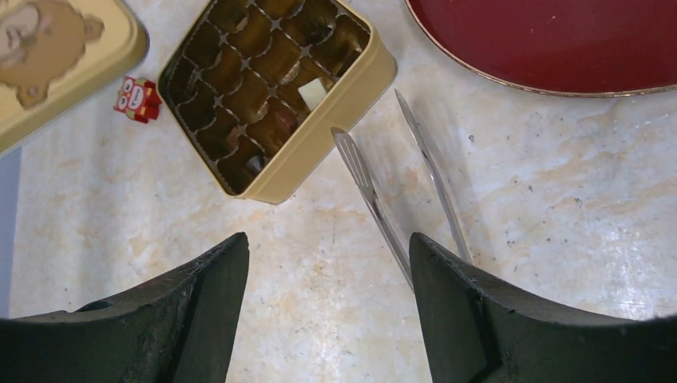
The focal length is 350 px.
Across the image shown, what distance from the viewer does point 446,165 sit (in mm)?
274

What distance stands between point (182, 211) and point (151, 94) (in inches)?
6.11

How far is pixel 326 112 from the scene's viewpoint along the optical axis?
0.270 m

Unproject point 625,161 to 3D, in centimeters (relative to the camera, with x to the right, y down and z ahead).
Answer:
(18.7, -2.1, 22.3)

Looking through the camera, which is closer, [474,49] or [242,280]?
[242,280]

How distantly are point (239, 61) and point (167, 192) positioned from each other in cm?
19.2

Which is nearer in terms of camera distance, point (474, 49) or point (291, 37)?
point (474, 49)

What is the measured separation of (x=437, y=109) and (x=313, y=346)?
9.10 inches

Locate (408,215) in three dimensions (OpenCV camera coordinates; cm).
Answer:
(5.7, 1.7, 28.3)

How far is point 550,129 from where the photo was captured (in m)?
0.244

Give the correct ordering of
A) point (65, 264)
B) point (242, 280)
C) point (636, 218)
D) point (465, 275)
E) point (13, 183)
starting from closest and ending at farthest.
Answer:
1. point (465, 275)
2. point (242, 280)
3. point (636, 218)
4. point (65, 264)
5. point (13, 183)

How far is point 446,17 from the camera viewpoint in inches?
11.07

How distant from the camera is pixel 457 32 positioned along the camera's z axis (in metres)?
0.277

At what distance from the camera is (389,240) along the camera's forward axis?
28.7cm

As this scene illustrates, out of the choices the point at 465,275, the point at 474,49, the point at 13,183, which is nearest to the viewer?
the point at 465,275

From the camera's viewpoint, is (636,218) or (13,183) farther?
(13,183)

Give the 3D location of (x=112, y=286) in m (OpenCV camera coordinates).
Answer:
(-0.295, 0.120, 0.445)

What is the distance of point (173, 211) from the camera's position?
407 millimetres

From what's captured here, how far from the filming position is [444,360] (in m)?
0.103

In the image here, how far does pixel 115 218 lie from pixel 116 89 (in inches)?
7.29

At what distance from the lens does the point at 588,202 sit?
0.229 m

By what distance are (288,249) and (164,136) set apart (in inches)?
9.25
